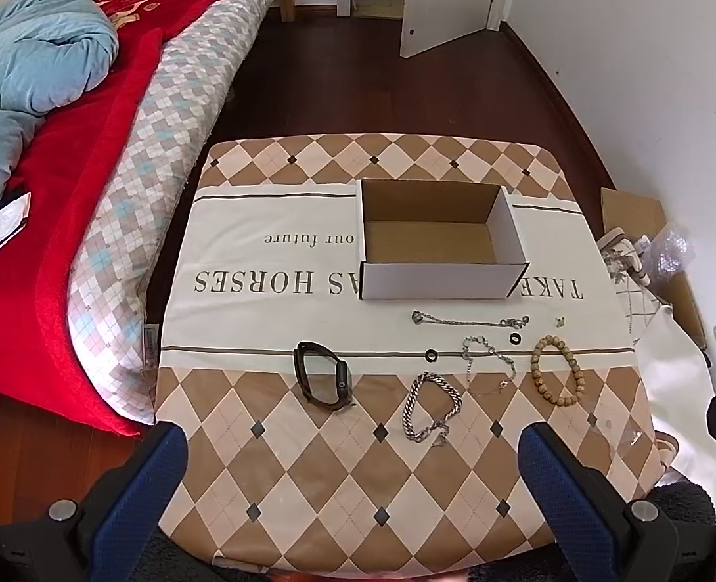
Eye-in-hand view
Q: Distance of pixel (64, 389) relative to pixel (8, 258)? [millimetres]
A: 208mm
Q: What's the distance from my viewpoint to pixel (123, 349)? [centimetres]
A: 45.0cm
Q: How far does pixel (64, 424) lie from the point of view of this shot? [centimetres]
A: 76.4cm
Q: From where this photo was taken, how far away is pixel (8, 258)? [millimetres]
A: 404mm
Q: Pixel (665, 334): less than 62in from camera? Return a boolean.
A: true
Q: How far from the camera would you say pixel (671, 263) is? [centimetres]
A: 80.6cm
